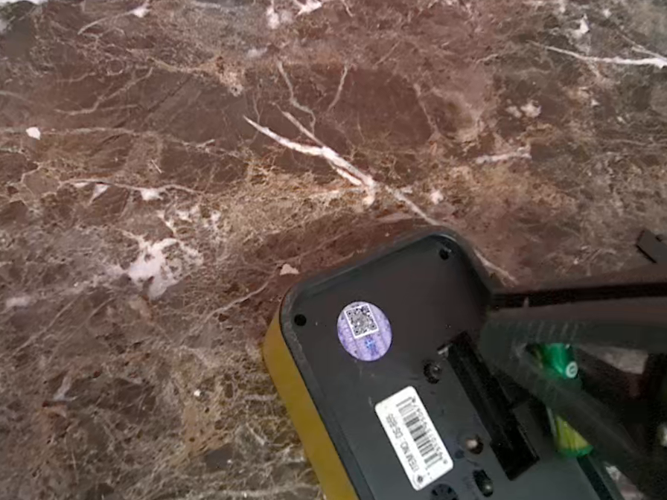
Hey, how wide's the round purple sticker? A rough figure will do.
1 inch.
